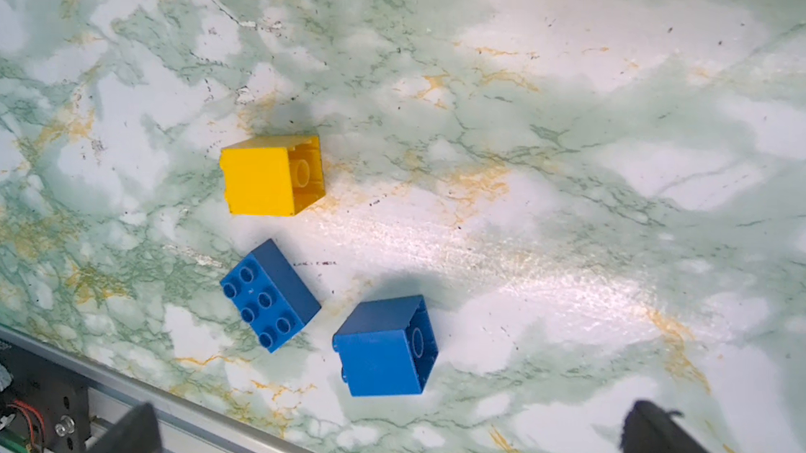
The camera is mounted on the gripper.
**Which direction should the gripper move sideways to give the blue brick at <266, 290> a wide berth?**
Right

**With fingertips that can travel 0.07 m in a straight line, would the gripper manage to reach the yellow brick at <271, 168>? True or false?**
False

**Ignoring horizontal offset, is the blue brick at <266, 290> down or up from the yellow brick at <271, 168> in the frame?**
Down

